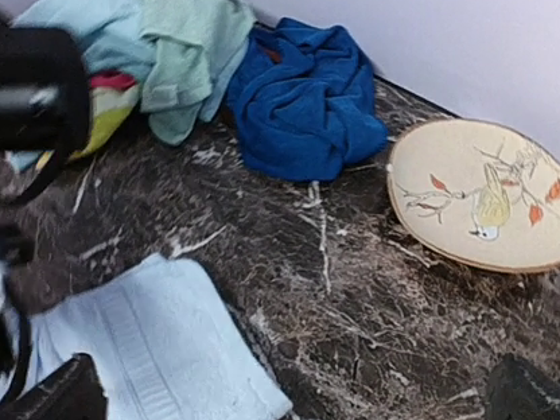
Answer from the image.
If the bird-patterned plate at (482, 195) is the target, which direction of camera turn would worsen the aim, left or right?
A: left
B: right
Answer:
A
Viewed in portrait after an anticlockwise quarter-turn, does the bird-patterned plate at (482, 195) lie toward the top or bottom?
A: bottom
B: top
Answer:
B
